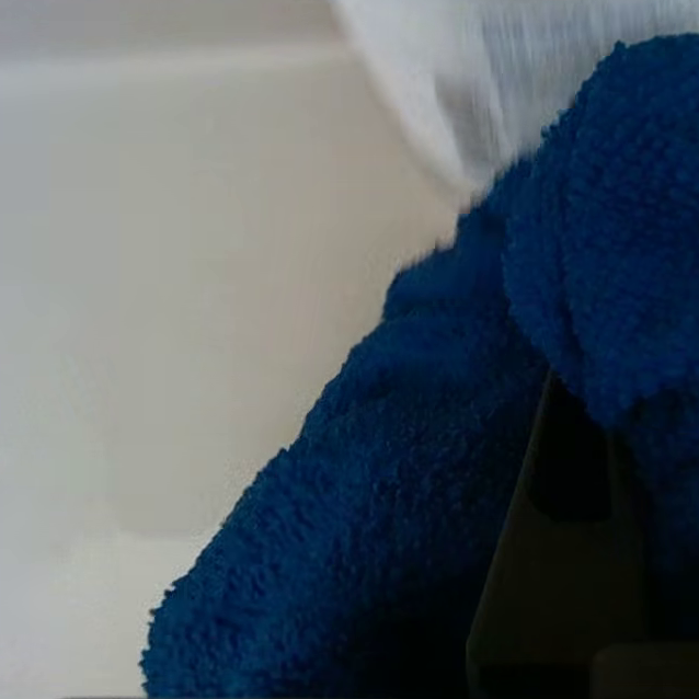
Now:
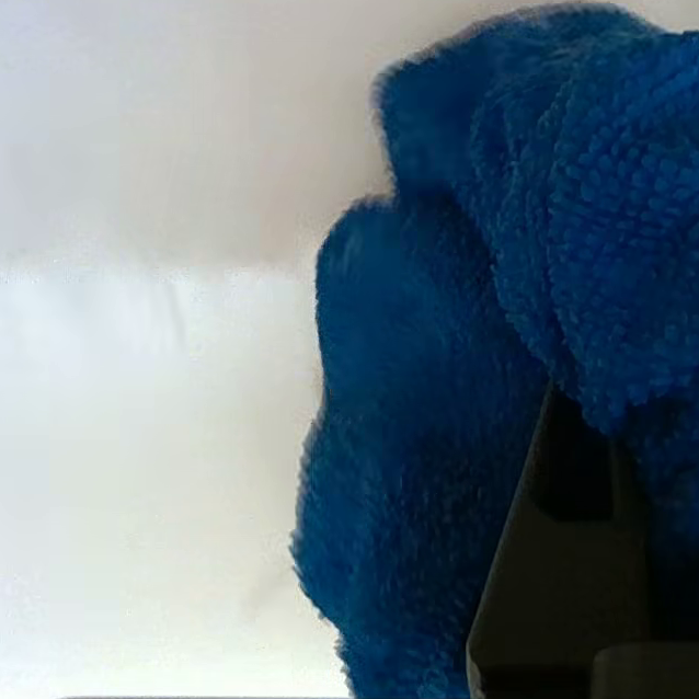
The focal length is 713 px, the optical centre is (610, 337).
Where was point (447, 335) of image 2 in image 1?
moved
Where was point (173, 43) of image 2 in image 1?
out of view
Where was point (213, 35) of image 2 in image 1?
[18, 489]
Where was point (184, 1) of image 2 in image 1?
out of view
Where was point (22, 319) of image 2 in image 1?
out of view
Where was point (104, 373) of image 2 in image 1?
out of view
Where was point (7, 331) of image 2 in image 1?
out of view
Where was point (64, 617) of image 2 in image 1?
out of view
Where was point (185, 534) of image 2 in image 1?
out of view
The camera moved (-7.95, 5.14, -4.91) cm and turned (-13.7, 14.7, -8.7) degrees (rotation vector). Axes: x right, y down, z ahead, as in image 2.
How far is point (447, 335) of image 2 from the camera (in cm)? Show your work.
Match in image 1: it moved, so can't triangulate
Estimated depth ≈ 13.0 cm
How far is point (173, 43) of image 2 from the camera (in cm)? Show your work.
Match in image 1: out of view, so can't triangulate
Estimated depth ≈ 17.3 cm
